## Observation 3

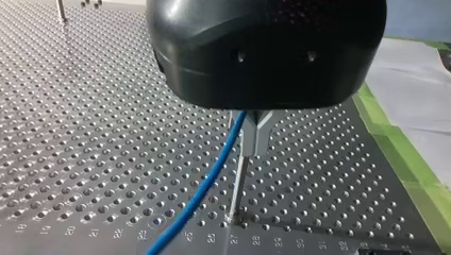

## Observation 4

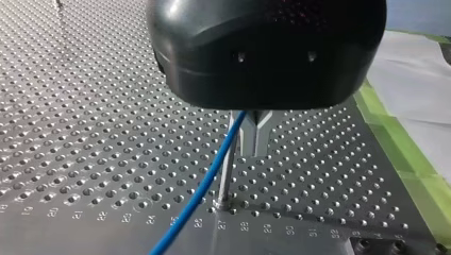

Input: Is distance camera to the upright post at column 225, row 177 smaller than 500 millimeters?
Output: yes
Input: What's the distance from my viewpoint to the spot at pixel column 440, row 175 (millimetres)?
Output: 366 millimeters
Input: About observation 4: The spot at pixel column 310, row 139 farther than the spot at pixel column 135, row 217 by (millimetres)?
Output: 120 millimeters
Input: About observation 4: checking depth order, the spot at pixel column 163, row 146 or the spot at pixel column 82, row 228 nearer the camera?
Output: the spot at pixel column 82, row 228
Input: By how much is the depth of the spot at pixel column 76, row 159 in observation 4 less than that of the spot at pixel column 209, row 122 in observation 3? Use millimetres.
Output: 107 millimeters
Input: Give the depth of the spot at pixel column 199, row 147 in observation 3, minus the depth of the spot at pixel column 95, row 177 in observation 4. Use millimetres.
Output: 79 millimeters
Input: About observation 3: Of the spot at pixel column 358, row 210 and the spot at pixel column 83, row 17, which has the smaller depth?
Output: the spot at pixel column 358, row 210
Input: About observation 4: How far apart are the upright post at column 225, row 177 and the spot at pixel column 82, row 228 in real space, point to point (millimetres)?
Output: 121 millimeters
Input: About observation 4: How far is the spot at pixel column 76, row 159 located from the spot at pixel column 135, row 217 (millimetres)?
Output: 97 millimeters
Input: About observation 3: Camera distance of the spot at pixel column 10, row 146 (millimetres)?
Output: 353 millimeters
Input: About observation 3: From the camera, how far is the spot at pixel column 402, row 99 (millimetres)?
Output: 547 millimeters
